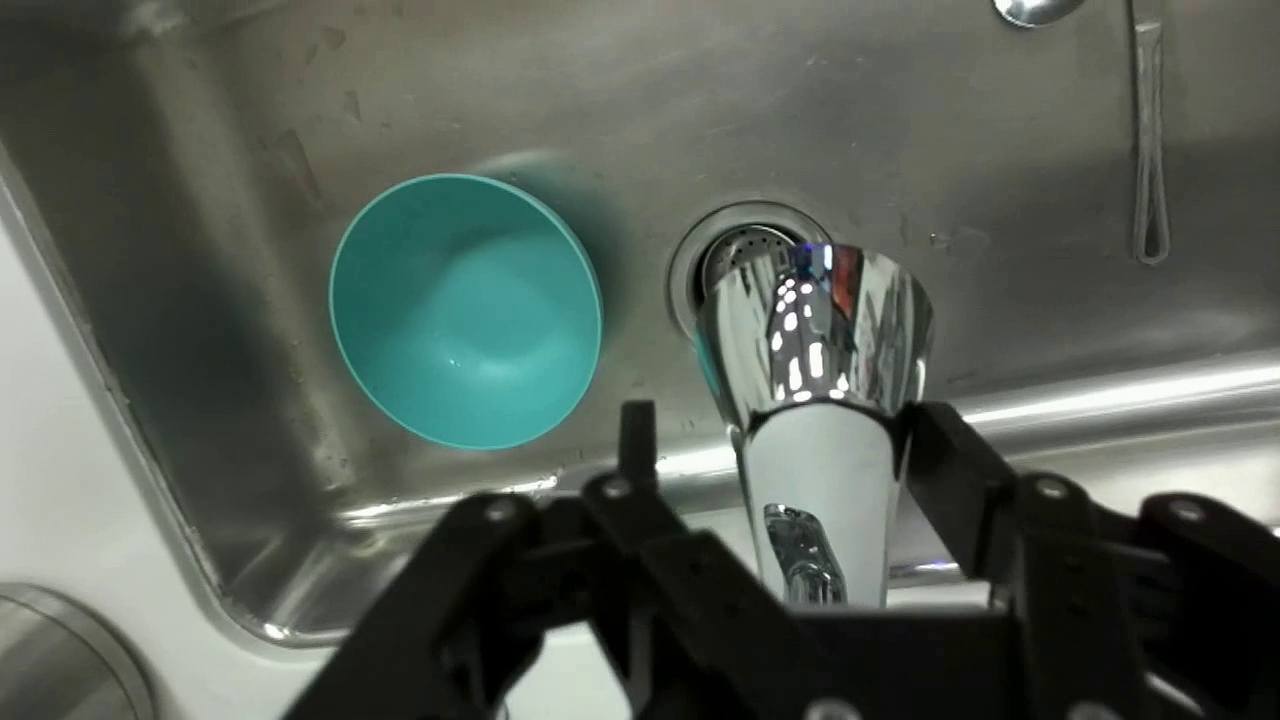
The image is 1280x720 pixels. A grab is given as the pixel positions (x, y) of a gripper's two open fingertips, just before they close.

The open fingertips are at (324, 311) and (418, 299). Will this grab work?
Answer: Yes

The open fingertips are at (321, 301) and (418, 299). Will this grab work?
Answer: Yes

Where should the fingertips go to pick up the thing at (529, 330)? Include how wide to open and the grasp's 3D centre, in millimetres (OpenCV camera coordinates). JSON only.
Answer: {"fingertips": [[476, 158], [490, 298]], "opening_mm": 89, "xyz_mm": [-104, -84, 470]}

